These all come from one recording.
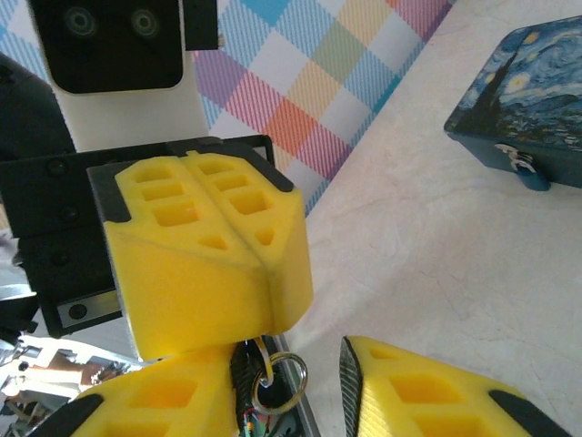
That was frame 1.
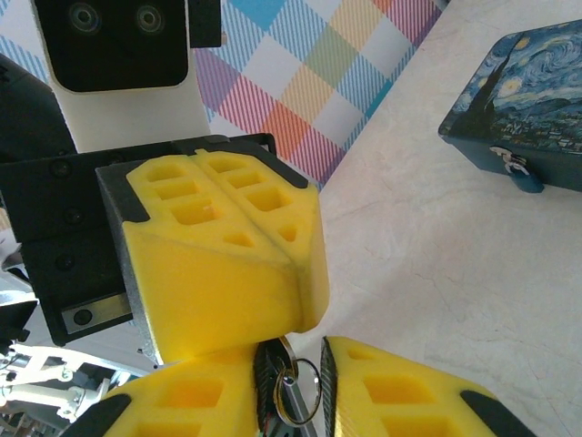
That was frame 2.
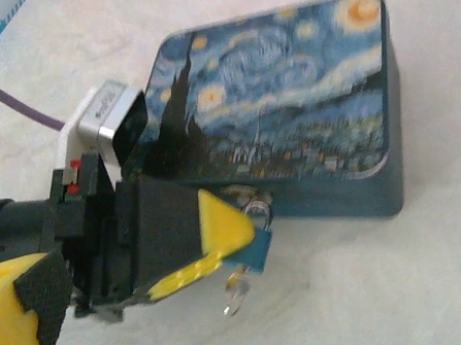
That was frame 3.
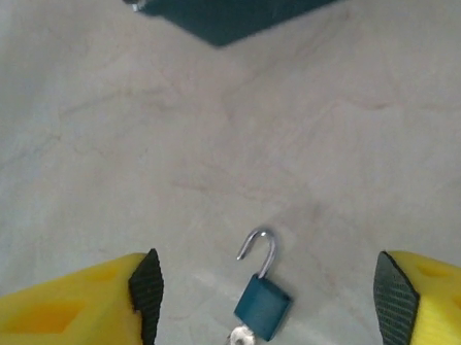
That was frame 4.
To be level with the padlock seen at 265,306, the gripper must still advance 7.6 cm.
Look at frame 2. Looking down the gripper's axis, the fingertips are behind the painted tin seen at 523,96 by 27.5 cm.
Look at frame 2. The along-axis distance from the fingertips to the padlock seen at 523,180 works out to 26.2 cm.
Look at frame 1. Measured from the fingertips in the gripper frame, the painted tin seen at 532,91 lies 21.8 cm right, 3.5 cm up and 26.9 cm forward.
